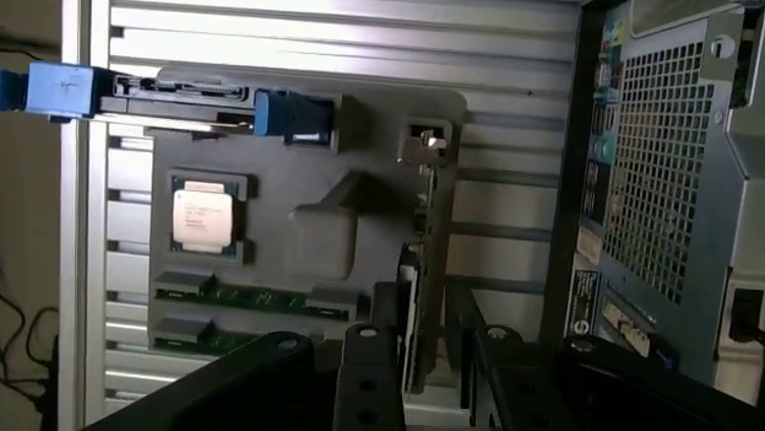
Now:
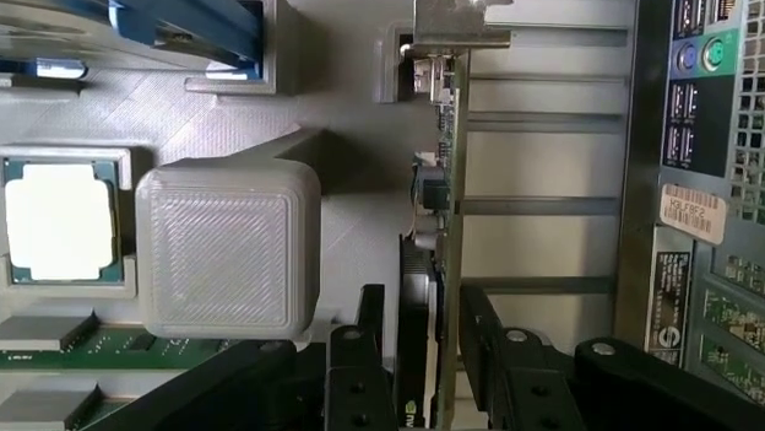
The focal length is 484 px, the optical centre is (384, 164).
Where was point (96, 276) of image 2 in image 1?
[219, 252]
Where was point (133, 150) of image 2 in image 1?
[248, 177]
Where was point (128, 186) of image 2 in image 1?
[243, 199]
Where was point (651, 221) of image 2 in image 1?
[572, 249]
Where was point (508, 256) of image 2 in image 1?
[478, 263]
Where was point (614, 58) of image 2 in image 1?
[556, 138]
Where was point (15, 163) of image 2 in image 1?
[179, 180]
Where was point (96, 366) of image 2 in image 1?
[218, 304]
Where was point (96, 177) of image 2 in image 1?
[225, 192]
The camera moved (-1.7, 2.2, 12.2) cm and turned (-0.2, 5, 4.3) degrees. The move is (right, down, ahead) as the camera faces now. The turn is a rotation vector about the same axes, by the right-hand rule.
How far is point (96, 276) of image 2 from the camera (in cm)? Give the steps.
Match in image 1: (219, 252)
Lens distortion: small
With the camera's turn undone = (219, 252) rotated by (0.2, -5, -4.3) degrees = (178, 267)
Parallax in x = 178 - 96 = 82 px
Pixels from centre = 178 - 384 = -206 px
Depth = (focal length * move right - pixels from centre * move ahead) / parallax = (484 * (-1.7) - (-206) * 12.2) / 82 = (-822.8 - (-2513.2)) / 82 = 1690.4 / 82 = 20.6 cm
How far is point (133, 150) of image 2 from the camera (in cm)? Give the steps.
Match in image 1: (248, 177)
Lens distortion: small
With the camera's turn undone = (248, 177) rotated by (0.2, -5, -4.3) degrees = (203, 188)
Parallax in x = 203 - 133 = 70 px
Pixels from centre = 203 - 384 = -181 px
Depth = (focal length * move right - pixels from centre * move ahead) / parallax = (484 * (-1.7) - (-181) * 12.2) / 70 = (-822.8 - (-2208.2)) / 70 = 1385.4 / 70 = 19.8 cm
